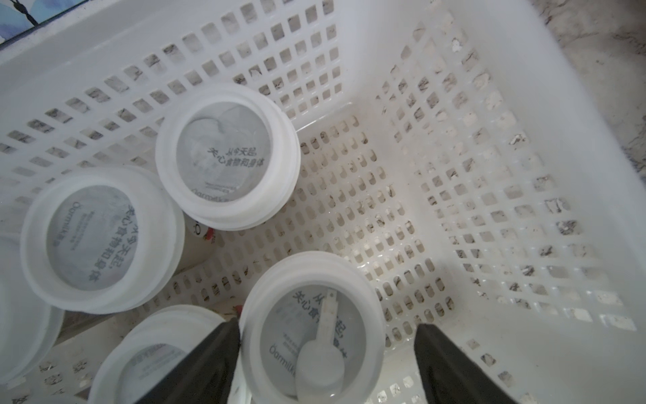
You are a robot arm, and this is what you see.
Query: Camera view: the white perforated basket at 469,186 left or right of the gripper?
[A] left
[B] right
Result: [B] right
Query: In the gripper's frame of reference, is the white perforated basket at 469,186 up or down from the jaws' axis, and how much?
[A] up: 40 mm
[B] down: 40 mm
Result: [A] up: 40 mm
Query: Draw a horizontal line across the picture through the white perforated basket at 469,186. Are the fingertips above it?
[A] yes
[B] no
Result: [B] no
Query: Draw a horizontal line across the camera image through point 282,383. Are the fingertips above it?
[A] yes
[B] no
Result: [A] yes
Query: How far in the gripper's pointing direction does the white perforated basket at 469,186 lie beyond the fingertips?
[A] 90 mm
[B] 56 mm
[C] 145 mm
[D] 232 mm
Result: [B] 56 mm
